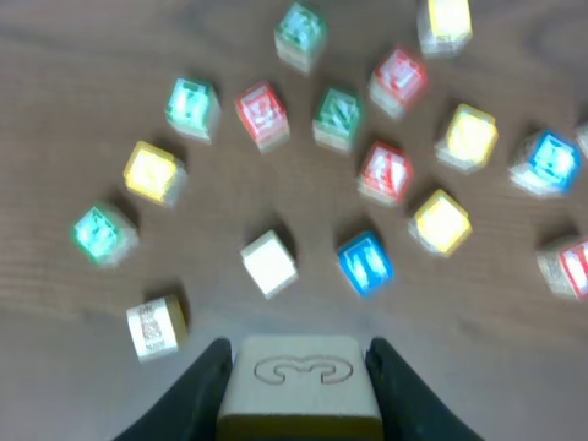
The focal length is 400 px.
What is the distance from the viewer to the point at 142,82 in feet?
1.083

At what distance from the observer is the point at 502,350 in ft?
1.033

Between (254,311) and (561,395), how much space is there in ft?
0.829

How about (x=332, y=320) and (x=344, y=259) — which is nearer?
(x=344, y=259)

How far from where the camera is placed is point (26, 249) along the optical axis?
0.322 metres

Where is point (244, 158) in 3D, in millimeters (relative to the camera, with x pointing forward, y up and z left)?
(325, 50, 41)

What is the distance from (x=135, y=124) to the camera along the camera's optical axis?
0.328 meters

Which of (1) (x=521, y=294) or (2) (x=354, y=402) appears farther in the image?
(1) (x=521, y=294)

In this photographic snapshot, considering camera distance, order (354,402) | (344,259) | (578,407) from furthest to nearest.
1. (578,407)
2. (344,259)
3. (354,402)

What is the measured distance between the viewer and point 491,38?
12.99 inches

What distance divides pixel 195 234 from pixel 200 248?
0.012m

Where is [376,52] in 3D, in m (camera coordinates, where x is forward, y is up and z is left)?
(0.330, 0.140, -0.069)

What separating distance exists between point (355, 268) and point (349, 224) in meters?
0.045

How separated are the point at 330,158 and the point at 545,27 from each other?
0.698ft

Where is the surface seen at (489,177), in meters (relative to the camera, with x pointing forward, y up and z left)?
(0.323, 0.035, -0.159)

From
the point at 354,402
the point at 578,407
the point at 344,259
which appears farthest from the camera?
the point at 578,407

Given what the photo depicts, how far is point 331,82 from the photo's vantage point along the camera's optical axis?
328 millimetres

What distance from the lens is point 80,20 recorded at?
33.4 cm

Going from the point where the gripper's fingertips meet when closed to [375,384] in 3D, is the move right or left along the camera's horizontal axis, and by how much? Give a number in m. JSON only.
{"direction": "right", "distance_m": 0.017}

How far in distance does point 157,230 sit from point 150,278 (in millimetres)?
39

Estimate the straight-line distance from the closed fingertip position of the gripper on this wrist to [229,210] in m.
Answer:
0.237

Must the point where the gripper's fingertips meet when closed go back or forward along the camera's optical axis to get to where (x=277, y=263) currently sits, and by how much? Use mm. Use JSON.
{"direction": "forward", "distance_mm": 194}

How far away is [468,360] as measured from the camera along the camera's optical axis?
1.032 feet

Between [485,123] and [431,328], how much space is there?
0.163m

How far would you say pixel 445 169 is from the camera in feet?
1.060

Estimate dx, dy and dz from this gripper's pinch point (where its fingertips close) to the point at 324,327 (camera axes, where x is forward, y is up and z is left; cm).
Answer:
(22.2, -5.1, -2.5)
